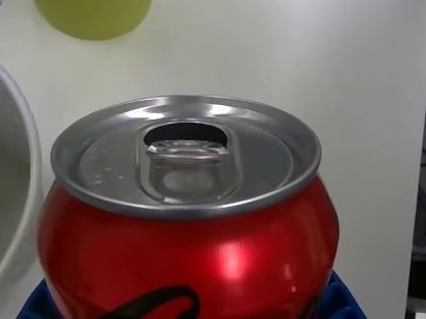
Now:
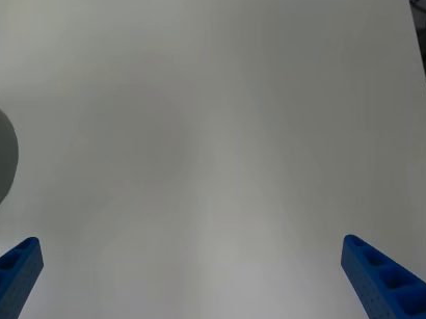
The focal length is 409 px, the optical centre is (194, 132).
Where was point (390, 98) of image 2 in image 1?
[375, 304]
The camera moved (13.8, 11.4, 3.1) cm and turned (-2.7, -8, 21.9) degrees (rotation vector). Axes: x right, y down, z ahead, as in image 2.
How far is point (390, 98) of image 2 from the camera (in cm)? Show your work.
In image 1: (375, 304)
Lens distortion: small
With the camera's turn undone = (375, 304) rotated by (2.7, 8, -21.9) degrees = (497, 200)
Disparity in x = 497 - 390 = 107 px
Pixels from centre = 497 - 194 = 303 px
Depth = (focal length × move right - pixels from centre × move ahead) / disparity = (409 × 13.8 - 303 × 3.1) / 107 = (5644.2 - 939.3) / 107 = 4704.9 / 107 = 44.0 cm
